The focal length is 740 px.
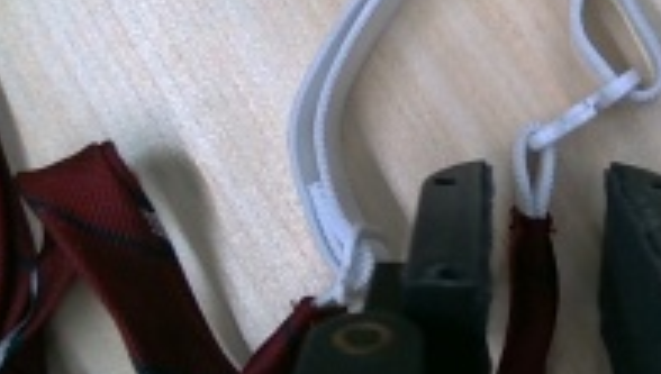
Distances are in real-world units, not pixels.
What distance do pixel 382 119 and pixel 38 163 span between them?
5.8 centimetres

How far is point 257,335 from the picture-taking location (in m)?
0.123

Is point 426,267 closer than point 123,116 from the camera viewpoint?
Yes

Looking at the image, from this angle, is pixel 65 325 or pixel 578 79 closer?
pixel 578 79

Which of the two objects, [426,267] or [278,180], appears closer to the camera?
[426,267]

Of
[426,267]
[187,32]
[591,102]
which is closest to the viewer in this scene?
[426,267]

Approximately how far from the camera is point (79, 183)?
124 millimetres

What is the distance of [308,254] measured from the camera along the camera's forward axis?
0.397ft

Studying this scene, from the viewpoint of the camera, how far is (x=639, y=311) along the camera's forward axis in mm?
74

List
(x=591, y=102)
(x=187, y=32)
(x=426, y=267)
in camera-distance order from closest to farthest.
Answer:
1. (x=426, y=267)
2. (x=591, y=102)
3. (x=187, y=32)

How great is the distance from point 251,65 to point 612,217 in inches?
2.53

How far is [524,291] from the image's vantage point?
109mm

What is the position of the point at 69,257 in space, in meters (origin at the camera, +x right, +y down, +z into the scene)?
(-0.039, 0.011, 0.124)

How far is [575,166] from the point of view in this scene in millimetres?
109

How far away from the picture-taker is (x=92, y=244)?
122mm

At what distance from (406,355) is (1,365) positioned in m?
0.081

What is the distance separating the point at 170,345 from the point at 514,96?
6.6cm

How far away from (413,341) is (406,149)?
2.05 inches

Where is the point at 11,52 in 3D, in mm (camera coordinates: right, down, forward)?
(-52, -23, 134)

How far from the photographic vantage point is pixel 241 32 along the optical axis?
4.85 inches

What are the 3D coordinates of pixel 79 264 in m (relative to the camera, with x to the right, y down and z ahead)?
(-0.037, 0.012, 0.121)

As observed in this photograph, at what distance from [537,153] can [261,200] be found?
0.148 feet

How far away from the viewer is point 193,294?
4.97 inches
